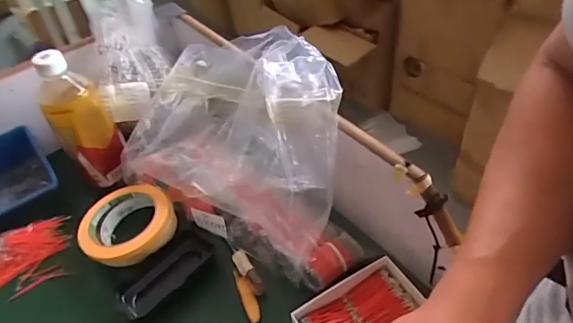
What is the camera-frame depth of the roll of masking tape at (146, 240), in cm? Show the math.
Opposite edges: (78, 228), (177, 228)
Physical size across the view ~ 11.5 cm
Size in pixels = 177 - 78 = 99 px
Focal length ~ 440 px
Depth = focal length * physical size / size in pixels = 440 * 11.5 / 99 = 51.1 cm
